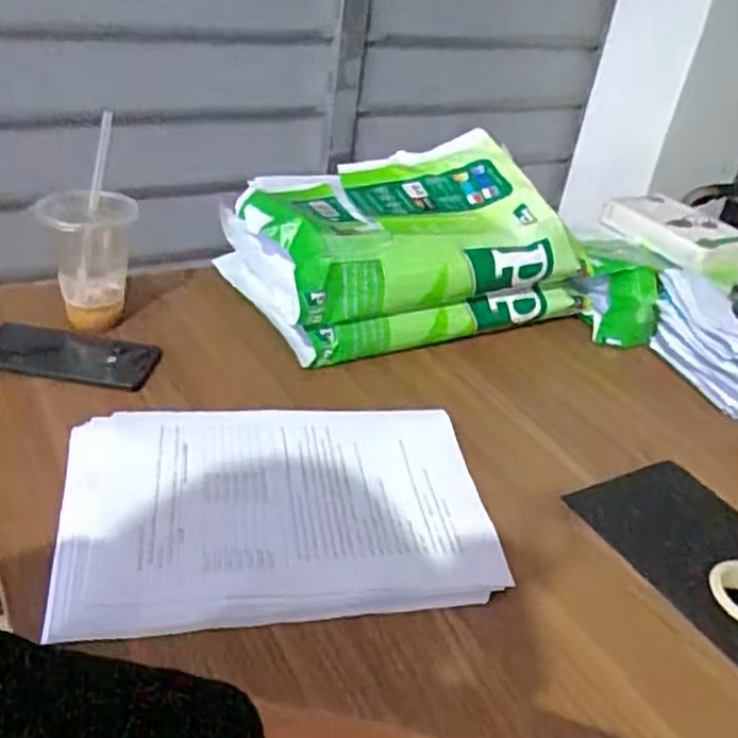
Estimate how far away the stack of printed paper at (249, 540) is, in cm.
58.3
